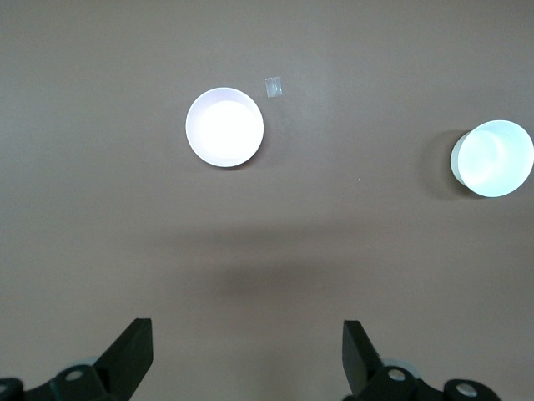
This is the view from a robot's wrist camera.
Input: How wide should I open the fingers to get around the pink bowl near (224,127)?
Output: approximately 4.9 inches
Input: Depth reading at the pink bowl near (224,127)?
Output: approximately 20.8 inches
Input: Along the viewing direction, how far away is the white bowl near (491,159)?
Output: approximately 21.0 inches
